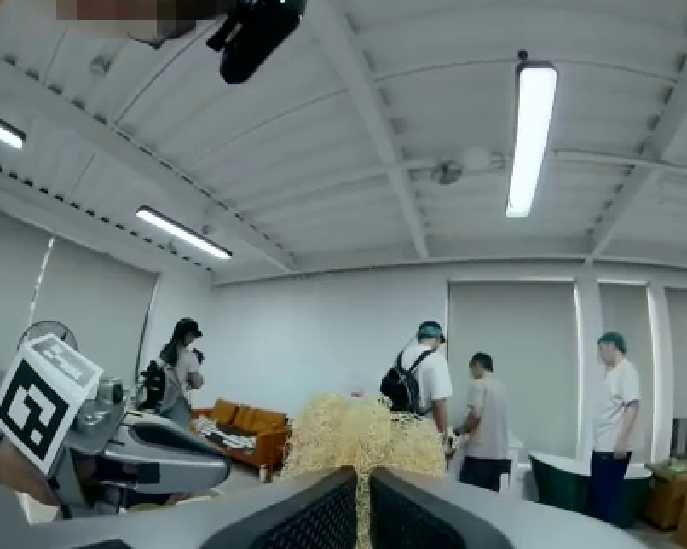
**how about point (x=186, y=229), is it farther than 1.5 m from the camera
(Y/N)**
Y.

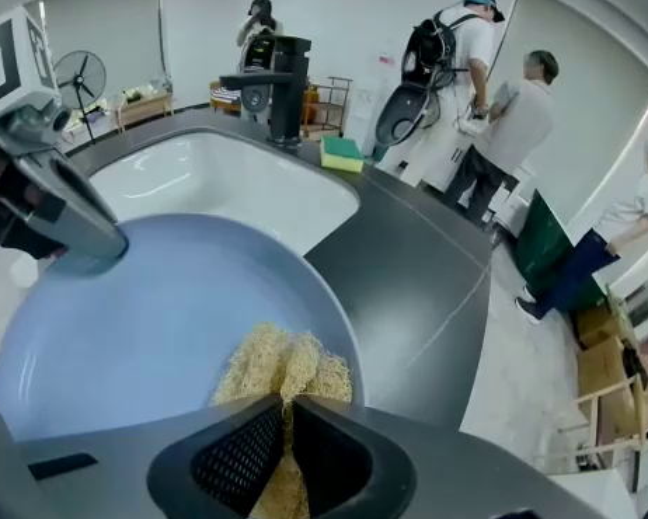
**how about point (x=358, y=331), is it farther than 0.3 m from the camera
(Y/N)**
N.

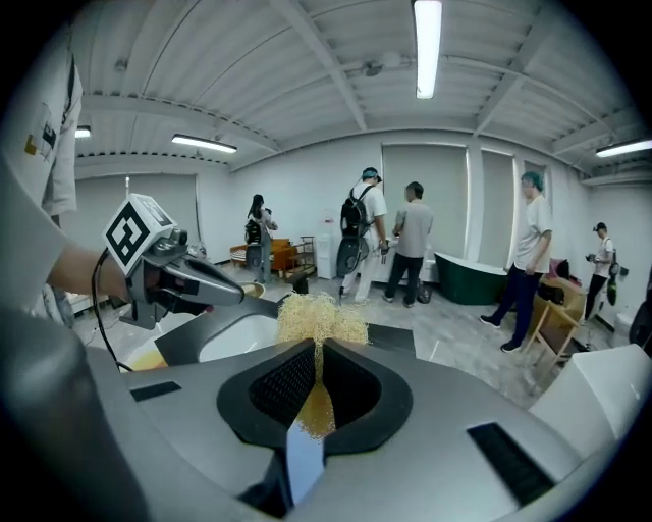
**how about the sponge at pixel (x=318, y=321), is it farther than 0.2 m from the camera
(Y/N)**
N.

